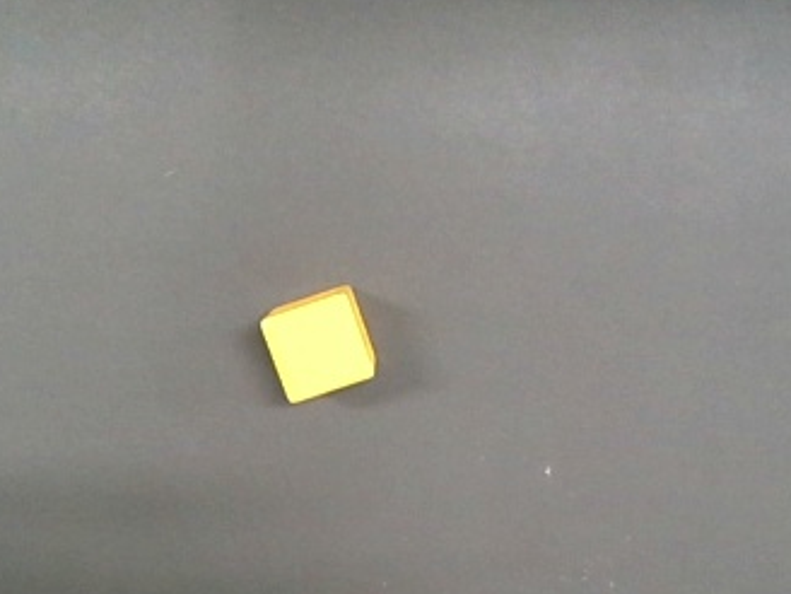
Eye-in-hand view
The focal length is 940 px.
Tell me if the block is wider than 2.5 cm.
yes
